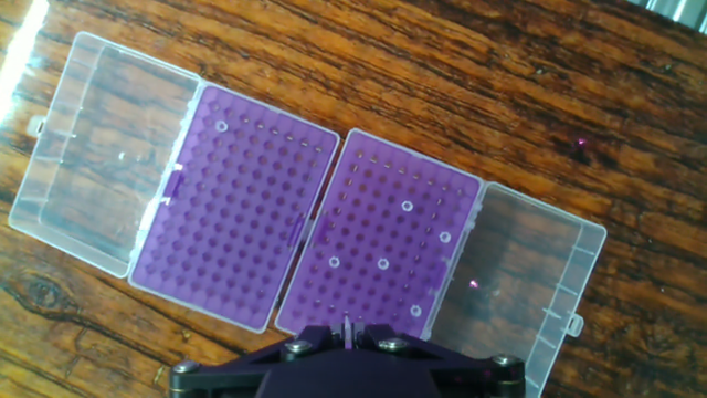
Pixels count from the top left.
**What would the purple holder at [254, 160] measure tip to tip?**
11.9 centimeters.

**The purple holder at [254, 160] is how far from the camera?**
27.9 centimeters.

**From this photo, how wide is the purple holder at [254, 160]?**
7.9 centimeters.

